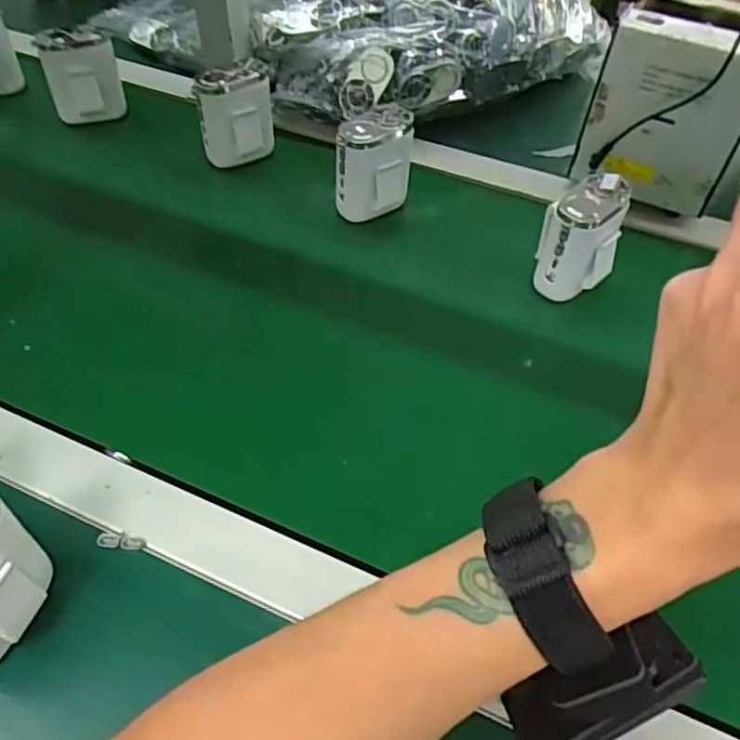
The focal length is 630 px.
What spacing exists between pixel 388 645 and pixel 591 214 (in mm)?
365

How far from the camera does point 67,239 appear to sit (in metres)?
0.502

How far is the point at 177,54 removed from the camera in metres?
0.744

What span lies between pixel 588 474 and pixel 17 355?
16.07 inches

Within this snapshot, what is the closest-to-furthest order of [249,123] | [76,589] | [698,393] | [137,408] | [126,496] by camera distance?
1. [698,393]
2. [76,589]
3. [126,496]
4. [137,408]
5. [249,123]

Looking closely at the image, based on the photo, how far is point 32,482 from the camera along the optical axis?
1.250 ft

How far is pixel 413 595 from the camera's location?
8.88 inches

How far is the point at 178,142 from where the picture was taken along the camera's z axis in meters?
0.641

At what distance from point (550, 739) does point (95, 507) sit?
27.5 centimetres

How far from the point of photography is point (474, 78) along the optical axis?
0.632 metres

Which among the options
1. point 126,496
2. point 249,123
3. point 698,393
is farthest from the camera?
point 249,123

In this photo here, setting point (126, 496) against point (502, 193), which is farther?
point (502, 193)

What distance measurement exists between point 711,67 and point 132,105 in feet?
1.812

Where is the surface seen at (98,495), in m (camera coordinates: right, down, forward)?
(-0.162, 0.075, 0.378)

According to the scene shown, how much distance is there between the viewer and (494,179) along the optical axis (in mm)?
621

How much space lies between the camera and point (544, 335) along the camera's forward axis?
505 millimetres

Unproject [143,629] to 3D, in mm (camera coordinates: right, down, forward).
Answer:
(-134, 154, 375)

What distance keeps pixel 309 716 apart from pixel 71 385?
32.8cm

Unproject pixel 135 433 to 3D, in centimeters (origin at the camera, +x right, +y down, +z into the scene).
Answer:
(-16.1, 4.4, 43.6)

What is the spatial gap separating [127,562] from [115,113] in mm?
486

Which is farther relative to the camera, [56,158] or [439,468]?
[56,158]

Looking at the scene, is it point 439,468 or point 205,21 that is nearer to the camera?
point 439,468

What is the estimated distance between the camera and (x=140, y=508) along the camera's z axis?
15.20 inches
